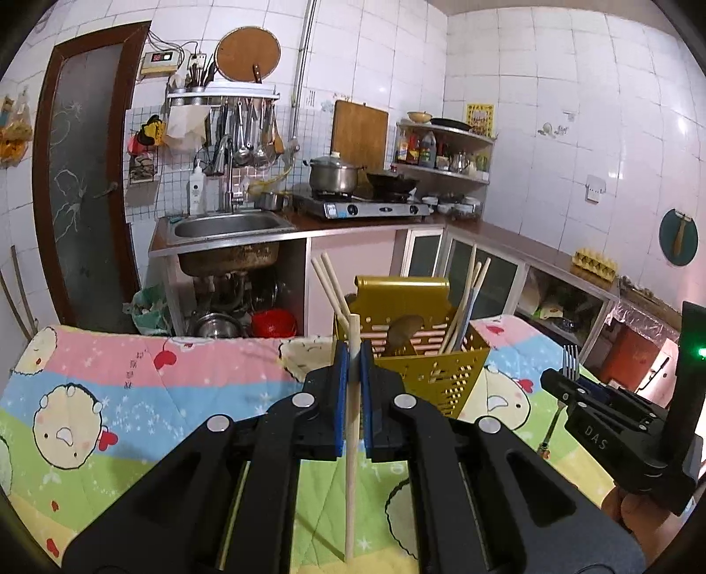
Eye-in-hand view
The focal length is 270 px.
Which is further off, point (223, 406) or point (400, 428)?
point (223, 406)
How far from point (478, 131) is the quilt-covered table near (132, 398)? Report lengths in centimetres. Roughly is fine. Just the number.
240
How far back is the sink near (229, 225) relative to the quilt-covered table near (132, 398), as seen by the camera? Report lengths in centimetres. Roughly is fine. Just the number.
83
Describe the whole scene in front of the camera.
A black gripper reaches over a surface covered with a colorful cartoon-print quilt, holding a pale wooden stick near a golden-yellow perforated holder with utensils in it. Behind it is a white-tiled kitchen with a counter, a sink, a gas stove with pots, and corner shelves. A second black gripper device, held by a hand, grips a fork on the right.
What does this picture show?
It shows black grippers handling utensils over a cartoon-patterned quilt in a white-tiled kitchen.
Say the depth of point (478, 131). Report lengths in centimetres. Roughly is fine. Just the number.
176
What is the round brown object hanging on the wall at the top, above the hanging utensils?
It is a round wooden cutting board.
